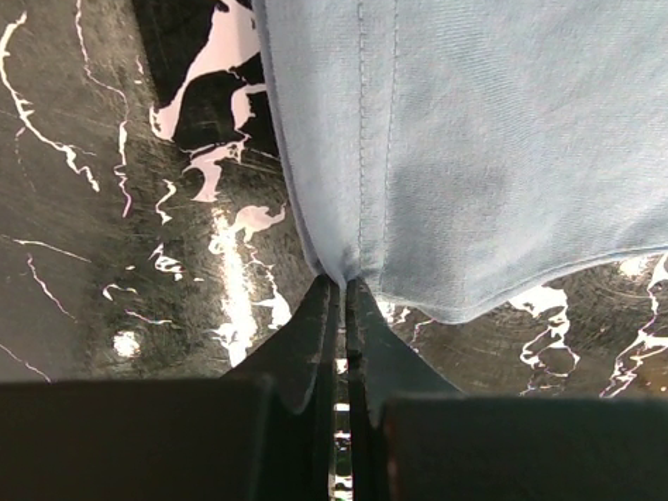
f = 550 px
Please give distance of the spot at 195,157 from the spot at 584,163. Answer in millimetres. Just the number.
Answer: 94
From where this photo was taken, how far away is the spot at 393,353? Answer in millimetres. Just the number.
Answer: 95
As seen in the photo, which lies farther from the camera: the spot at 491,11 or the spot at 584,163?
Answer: spot at 584,163
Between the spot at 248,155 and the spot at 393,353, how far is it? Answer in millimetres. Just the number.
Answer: 56
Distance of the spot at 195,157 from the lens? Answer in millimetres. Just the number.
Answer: 121
